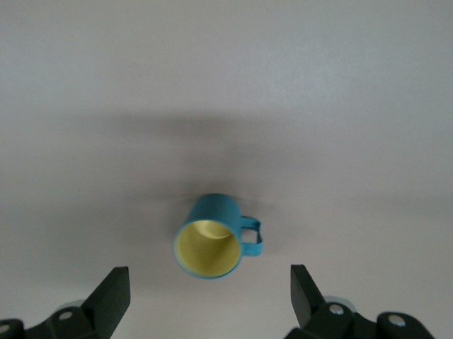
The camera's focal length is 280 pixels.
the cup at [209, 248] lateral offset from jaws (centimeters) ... 1.4 left
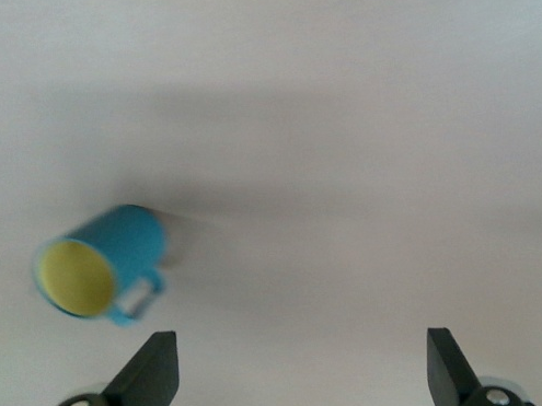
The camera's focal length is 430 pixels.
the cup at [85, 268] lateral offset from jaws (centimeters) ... 22.4 left
